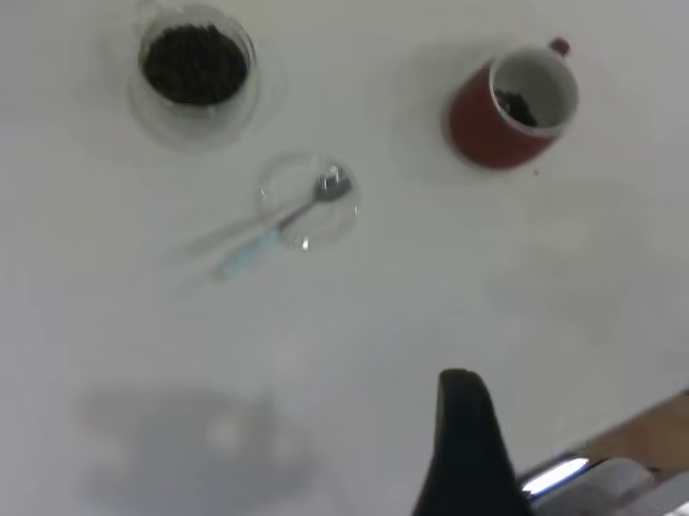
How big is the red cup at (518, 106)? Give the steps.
Actual span ≈ 11.0 cm
Opposite edges: (449, 130), (577, 87)
Span in pixels = √((577 - 449)² + (130 - 87)²) = 135 px
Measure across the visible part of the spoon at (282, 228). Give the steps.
Actual span ≈ 13.2 cm
Opposite edges: (232, 273), (345, 173)
Span in pixels = √((345 - 232)² + (273 - 173)²) = 151 px
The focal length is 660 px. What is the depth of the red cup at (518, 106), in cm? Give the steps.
Distance from the camera = focal length × actual span / span in pixels = 660 × 11.0 / 135 = 53.8 cm
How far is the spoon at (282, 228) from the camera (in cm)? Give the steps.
Distance from the camera = focal length × actual span / span in pixels = 660 × 13.2 / 151 = 57.7 cm
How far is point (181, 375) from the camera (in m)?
0.516
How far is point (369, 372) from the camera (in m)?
0.547
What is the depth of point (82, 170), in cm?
53.0
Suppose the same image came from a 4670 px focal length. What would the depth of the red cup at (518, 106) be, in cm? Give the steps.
Distance from the camera = focal length × actual span / span in pixels = 4670 × 11.0 / 135 = 380.5 cm
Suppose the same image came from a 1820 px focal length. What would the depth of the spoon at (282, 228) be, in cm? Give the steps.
Distance from the camera = focal length × actual span / span in pixels = 1820 × 13.2 / 151 = 159.1 cm
